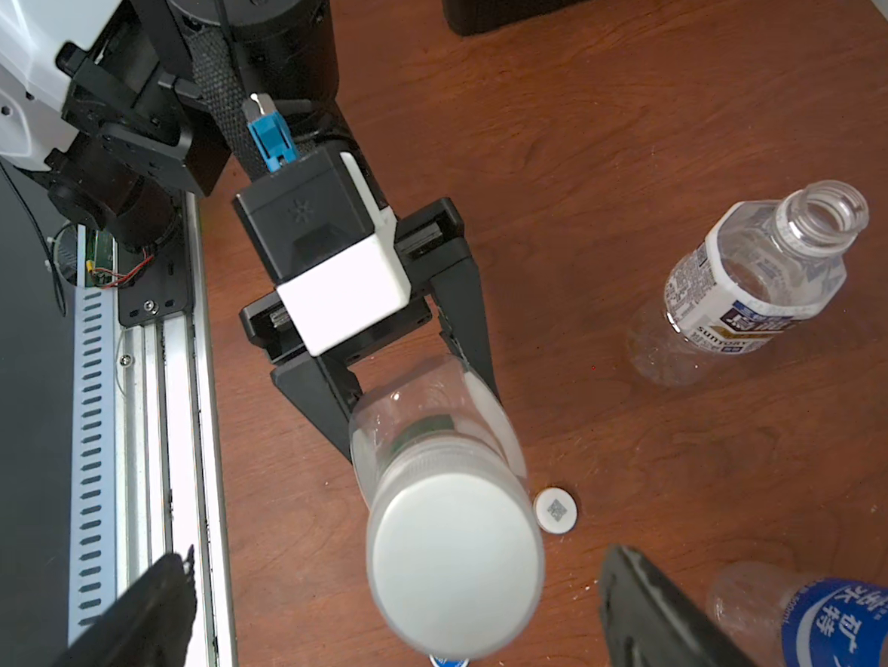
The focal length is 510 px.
Relative to the jaws, the side-to-side position of the wide white cap located at (455, 574) is one centimetre to the right.
The photo places the wide white cap located at (455, 574) at a depth of ten centimetres.
